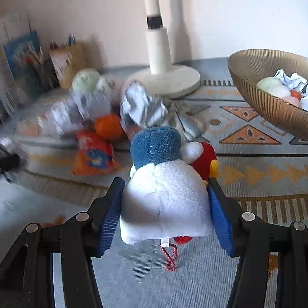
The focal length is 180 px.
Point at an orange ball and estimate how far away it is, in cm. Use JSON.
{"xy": [109, 127], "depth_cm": 21.2}
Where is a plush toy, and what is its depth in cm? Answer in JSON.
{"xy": [165, 193], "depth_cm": 9.8}
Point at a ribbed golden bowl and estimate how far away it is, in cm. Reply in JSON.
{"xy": [287, 111], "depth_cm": 14.8}
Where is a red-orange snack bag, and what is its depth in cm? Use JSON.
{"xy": [92, 157], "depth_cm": 19.2}
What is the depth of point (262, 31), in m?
0.322
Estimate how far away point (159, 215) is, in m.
0.094
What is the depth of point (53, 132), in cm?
27.9
